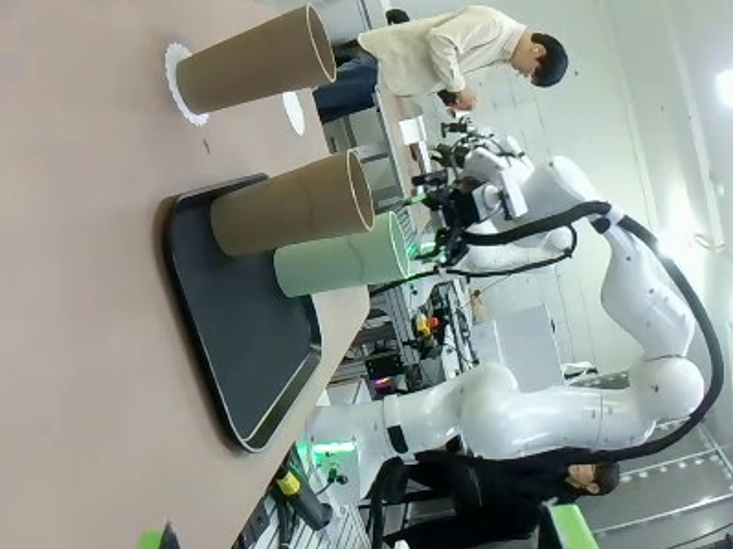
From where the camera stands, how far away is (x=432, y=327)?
9.101 feet

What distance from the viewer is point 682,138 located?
14.588ft

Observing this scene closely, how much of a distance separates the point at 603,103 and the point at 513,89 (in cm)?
80.7

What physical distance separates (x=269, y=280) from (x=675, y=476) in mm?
4522

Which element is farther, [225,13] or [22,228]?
[225,13]

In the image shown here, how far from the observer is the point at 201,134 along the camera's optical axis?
70.8 cm

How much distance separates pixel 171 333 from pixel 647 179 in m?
5.69

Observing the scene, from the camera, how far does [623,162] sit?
18.209 ft

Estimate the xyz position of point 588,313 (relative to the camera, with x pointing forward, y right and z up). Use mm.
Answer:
(5551, 1924, -327)

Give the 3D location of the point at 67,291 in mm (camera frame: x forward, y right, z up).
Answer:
(430, -207, -10)

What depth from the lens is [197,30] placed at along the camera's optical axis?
0.76m

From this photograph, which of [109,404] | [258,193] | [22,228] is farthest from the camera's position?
[258,193]

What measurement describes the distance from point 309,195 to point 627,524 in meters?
4.11

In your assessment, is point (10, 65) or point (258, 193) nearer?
point (10, 65)

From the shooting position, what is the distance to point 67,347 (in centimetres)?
41.6

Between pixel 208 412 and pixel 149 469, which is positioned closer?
pixel 149 469

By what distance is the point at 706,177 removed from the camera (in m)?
4.08

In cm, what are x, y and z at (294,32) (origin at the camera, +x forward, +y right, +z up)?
(63.0, -7.1, 24.1)

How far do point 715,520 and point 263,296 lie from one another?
423.8 centimetres

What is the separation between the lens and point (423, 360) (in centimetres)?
280.7

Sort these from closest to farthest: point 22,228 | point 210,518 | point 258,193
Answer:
1. point 22,228
2. point 210,518
3. point 258,193

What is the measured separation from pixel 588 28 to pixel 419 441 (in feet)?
16.89

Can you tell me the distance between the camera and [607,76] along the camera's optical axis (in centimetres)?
538.5
